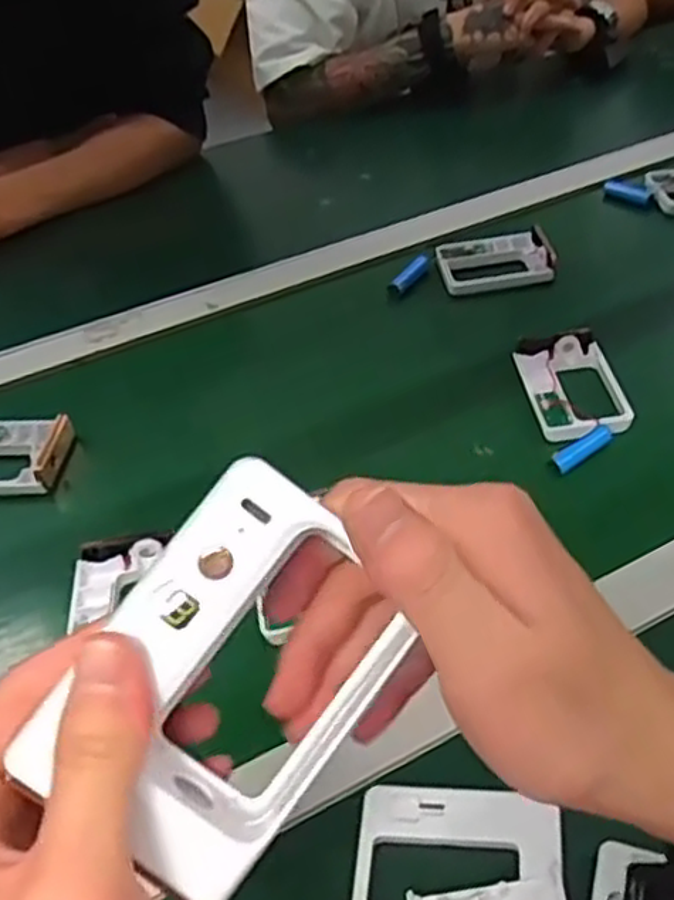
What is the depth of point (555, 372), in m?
0.625
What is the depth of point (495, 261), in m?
0.774
